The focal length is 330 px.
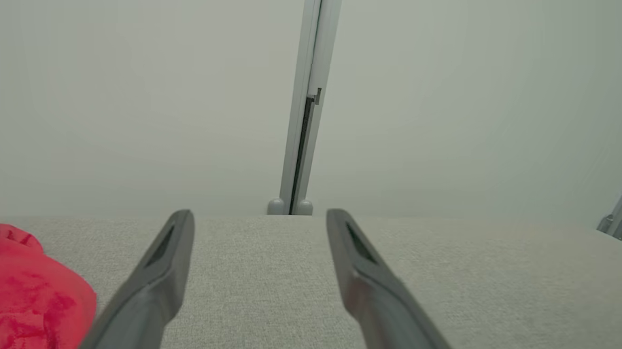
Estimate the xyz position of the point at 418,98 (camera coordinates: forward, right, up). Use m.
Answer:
(0.780, 0.234, 0.167)

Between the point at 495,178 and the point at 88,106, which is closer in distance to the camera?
the point at 88,106

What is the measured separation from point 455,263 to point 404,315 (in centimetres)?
36.8

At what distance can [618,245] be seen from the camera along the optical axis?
0.55m

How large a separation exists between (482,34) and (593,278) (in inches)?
21.19

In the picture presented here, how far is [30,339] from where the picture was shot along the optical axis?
18.2cm

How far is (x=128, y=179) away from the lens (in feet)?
2.22

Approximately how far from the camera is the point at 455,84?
31.07 inches

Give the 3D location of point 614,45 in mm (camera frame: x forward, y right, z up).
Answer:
(849, 703, 299)

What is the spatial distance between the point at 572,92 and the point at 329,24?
0.63 metres

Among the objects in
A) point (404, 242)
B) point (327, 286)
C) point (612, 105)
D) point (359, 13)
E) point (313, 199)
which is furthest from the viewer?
point (612, 105)

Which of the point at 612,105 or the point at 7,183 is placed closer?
the point at 7,183

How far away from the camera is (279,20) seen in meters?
0.65

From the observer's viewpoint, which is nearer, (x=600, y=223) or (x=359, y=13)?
(x=359, y=13)

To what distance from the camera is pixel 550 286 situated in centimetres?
38.3

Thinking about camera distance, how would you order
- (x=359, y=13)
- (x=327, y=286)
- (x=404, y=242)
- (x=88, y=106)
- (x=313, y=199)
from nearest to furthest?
1. (x=327, y=286)
2. (x=404, y=242)
3. (x=88, y=106)
4. (x=359, y=13)
5. (x=313, y=199)

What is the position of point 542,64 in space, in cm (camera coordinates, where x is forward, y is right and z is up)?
(82.1, 51.9, 24.8)

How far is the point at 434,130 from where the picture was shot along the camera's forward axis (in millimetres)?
821

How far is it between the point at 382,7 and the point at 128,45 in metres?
0.49

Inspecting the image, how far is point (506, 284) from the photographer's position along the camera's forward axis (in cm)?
37.3

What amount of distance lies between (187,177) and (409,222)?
0.47 m

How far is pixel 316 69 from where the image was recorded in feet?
2.31

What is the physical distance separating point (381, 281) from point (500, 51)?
33.87 inches
